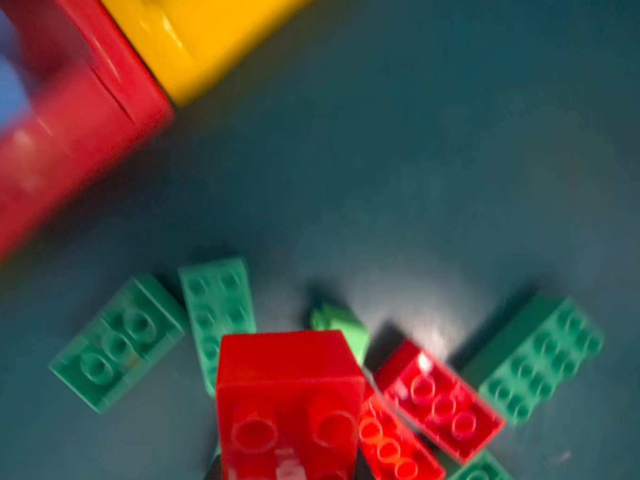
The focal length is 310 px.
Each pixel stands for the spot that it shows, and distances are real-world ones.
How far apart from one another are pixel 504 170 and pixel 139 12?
18.6cm

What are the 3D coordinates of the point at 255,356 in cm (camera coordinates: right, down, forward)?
(-1.5, 2.5, 6.9)

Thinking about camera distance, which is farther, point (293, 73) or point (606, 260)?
point (606, 260)

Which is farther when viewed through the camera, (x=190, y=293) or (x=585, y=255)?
(x=585, y=255)

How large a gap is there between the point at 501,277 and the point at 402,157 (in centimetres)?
8.9

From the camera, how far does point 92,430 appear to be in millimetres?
170

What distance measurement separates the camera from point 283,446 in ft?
0.21

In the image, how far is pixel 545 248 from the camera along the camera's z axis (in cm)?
20.0

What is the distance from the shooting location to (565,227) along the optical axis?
201 millimetres

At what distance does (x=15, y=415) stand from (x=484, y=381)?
28.0 centimetres

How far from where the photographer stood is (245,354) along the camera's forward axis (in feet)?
0.23

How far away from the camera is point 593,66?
0.636 feet

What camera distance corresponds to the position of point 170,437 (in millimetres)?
177

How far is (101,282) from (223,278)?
0.244 feet

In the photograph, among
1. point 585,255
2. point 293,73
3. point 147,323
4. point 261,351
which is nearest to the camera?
point 261,351

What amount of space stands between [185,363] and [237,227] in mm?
83

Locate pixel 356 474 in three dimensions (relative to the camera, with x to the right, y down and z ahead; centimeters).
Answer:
(0.9, 5.4, 7.5)

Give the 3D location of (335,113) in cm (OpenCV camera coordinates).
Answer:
(0.7, -6.2, 17.5)

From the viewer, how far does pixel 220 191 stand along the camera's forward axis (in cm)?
16.9

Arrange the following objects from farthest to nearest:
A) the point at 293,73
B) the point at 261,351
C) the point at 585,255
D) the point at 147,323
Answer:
the point at 585,255
the point at 293,73
the point at 147,323
the point at 261,351

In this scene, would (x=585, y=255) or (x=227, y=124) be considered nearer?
(x=227, y=124)

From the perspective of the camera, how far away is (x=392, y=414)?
175 millimetres

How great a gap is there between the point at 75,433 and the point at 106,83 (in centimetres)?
19.1
